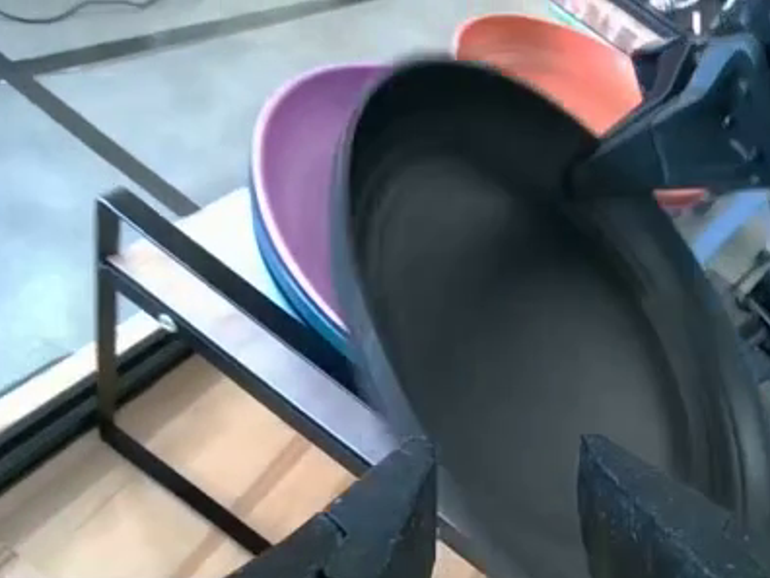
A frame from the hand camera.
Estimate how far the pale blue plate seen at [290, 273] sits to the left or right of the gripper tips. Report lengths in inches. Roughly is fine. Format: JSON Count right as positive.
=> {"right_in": -3}
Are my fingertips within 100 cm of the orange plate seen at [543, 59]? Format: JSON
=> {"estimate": true}
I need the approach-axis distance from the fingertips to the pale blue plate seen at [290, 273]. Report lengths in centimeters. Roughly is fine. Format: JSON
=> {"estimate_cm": 12}
